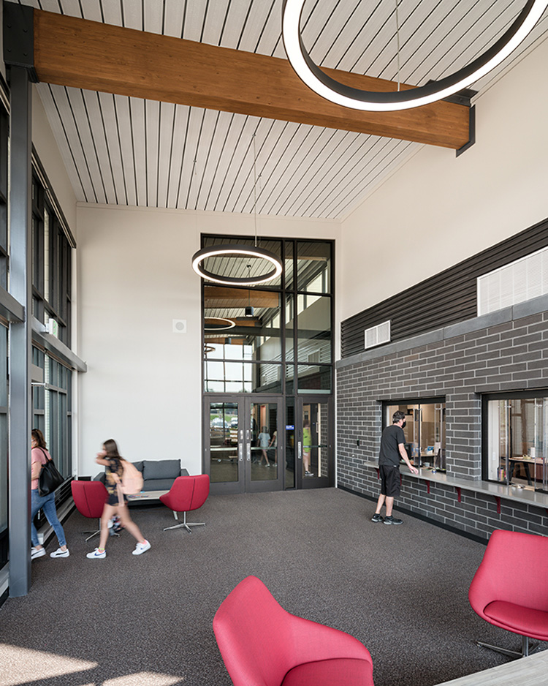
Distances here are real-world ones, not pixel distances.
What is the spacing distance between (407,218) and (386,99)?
14.3 ft

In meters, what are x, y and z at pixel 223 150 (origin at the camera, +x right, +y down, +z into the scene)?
(-0.78, -2.97, 7.22)

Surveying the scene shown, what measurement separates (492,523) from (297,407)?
493 centimetres

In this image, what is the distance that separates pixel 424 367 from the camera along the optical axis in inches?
275

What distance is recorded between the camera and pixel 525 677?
1799mm

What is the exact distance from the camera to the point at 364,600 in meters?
4.04

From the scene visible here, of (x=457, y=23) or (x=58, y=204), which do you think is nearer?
(x=457, y=23)

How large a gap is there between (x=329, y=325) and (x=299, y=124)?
4.67 m

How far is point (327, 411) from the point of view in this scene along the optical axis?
1012 centimetres

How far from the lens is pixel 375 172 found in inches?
319

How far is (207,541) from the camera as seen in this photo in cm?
589

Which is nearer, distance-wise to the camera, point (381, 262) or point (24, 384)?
point (24, 384)

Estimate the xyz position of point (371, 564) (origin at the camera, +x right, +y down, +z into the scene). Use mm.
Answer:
(1032, 2338, 4957)

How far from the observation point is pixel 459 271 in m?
6.33

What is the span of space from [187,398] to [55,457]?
2.77 m

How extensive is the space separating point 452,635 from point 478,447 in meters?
2.91

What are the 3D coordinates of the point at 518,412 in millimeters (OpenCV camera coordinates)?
(2829, 799, 5426)

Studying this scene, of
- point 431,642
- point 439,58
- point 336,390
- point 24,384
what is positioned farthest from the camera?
point 336,390

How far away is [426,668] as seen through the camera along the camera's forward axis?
2986 mm

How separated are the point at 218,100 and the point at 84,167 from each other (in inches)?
142

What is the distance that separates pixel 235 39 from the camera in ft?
16.4

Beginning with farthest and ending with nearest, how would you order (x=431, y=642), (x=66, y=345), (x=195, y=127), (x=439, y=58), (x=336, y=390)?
(x=336, y=390) → (x=66, y=345) → (x=195, y=127) → (x=439, y=58) → (x=431, y=642)

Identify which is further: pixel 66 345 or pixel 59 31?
pixel 66 345
